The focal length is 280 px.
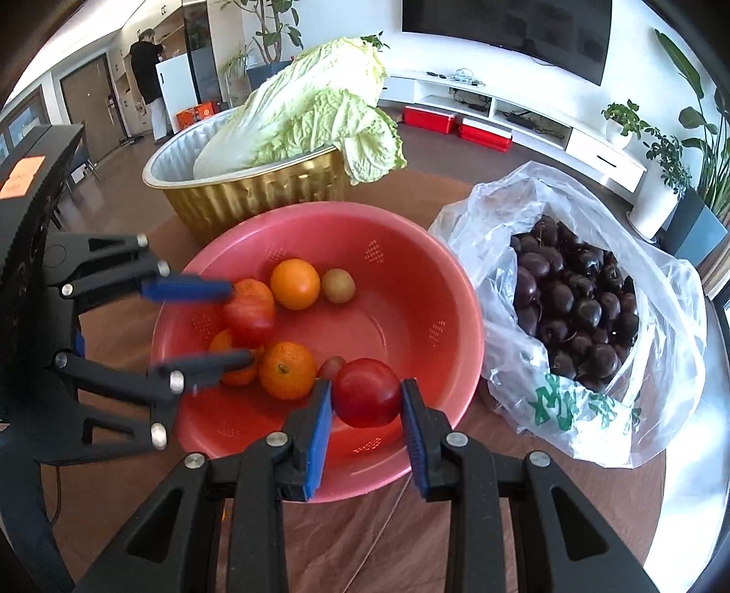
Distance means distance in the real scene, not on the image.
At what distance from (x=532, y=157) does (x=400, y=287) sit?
197.6 cm

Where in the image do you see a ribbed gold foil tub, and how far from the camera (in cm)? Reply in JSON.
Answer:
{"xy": [256, 200], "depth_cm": 19.9}

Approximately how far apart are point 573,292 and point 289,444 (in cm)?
22.3

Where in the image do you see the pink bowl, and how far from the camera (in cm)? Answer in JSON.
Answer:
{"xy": [410, 292], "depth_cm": 18.7}

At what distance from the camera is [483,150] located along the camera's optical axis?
1.414 meters

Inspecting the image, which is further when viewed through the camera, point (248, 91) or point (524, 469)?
point (248, 91)

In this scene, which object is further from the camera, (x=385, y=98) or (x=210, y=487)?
(x=385, y=98)

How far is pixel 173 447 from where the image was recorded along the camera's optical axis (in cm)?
14.8

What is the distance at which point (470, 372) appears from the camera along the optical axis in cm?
12.4

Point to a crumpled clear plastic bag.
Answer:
[639,319]

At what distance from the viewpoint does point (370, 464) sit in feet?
0.342

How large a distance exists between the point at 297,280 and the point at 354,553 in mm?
182

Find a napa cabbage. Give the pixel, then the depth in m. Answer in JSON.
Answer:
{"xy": [310, 109], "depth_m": 0.153}

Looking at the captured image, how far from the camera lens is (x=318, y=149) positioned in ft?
0.585

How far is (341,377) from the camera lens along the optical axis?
4.51 inches

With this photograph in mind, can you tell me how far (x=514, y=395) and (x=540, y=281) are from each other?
4.06 inches

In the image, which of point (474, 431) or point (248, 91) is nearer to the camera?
point (474, 431)

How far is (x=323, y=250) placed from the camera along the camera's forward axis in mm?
210

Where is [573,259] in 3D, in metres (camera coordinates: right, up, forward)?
(0.186, 0.051, 0.196)

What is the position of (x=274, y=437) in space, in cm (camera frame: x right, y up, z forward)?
(-2.8, -3.7, 7.7)

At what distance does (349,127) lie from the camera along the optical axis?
0.509ft

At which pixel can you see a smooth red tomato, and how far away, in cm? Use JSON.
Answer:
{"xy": [366, 398], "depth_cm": 10.7}
